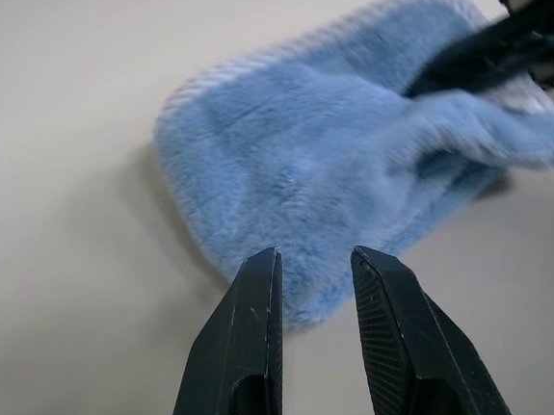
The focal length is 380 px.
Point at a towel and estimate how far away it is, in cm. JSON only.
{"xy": [340, 158], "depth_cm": 15.2}
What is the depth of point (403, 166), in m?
0.15
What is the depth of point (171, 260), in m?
0.15
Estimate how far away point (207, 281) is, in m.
0.15
